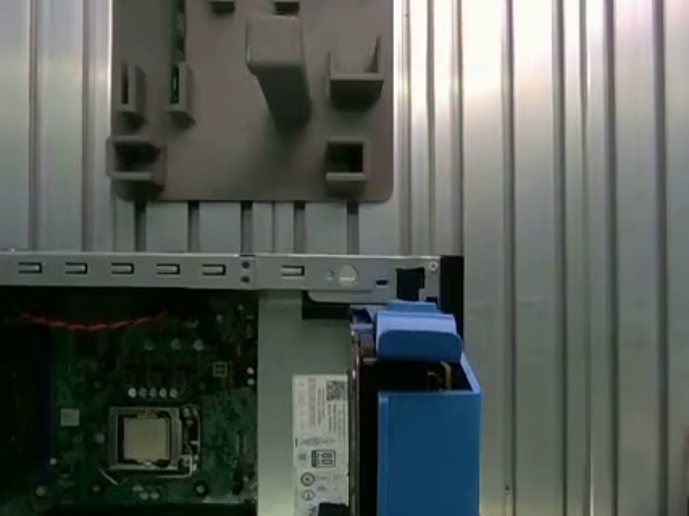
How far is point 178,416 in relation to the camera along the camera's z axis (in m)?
0.456

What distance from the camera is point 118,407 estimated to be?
1.503ft

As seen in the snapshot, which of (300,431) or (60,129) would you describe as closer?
(300,431)

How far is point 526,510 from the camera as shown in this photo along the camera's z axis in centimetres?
47.9

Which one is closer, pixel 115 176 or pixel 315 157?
pixel 115 176

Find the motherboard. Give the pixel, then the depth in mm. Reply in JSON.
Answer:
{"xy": [136, 434], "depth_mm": 455}

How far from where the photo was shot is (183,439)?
457mm

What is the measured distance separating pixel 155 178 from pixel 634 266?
0.364 metres

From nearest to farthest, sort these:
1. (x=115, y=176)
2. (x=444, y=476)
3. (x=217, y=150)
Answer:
(x=444, y=476), (x=115, y=176), (x=217, y=150)

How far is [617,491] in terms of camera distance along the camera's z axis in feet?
1.572

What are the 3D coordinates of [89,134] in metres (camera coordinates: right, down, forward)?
(-0.190, -0.092, 0.481)

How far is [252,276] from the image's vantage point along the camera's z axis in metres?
0.308

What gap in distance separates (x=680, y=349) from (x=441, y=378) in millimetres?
429

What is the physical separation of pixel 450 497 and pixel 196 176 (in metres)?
0.389

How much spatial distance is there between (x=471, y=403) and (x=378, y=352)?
2.1 cm

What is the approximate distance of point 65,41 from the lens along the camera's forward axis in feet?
1.582

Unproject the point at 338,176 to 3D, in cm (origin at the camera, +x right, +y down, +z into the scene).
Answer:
(-0.4, -5.5, 43.7)

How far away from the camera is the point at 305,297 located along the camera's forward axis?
12.56 inches
